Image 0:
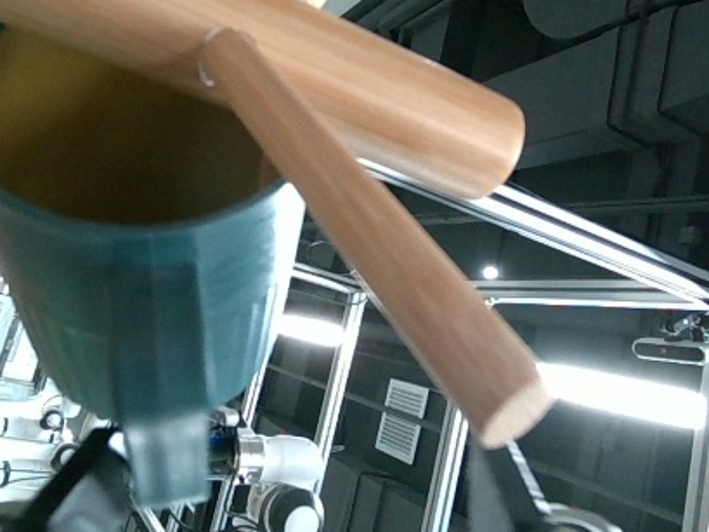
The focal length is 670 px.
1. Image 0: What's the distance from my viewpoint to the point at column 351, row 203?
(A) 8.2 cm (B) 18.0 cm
A
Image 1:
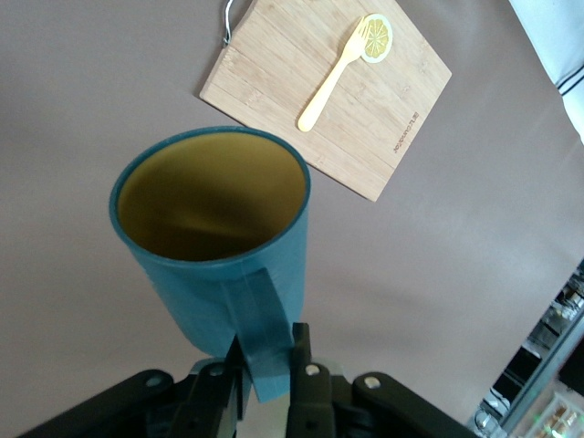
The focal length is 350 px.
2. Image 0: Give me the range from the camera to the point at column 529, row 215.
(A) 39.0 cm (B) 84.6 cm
B
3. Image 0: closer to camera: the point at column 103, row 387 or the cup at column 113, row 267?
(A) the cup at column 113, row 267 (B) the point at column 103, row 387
A
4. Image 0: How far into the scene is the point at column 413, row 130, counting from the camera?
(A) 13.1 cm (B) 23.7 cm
A
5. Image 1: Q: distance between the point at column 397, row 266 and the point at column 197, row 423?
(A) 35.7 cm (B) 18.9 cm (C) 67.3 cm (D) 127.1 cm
C
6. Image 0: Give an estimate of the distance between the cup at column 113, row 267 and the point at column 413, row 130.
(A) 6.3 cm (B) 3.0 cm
A
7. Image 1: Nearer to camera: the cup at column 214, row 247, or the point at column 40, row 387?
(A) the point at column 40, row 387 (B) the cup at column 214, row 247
B
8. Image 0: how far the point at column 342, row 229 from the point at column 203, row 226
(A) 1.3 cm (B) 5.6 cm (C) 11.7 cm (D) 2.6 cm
D
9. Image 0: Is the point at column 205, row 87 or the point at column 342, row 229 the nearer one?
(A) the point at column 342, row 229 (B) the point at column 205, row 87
A
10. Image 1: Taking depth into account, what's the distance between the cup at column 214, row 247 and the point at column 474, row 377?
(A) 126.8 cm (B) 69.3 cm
A
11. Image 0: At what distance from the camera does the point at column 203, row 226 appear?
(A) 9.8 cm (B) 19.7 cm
A
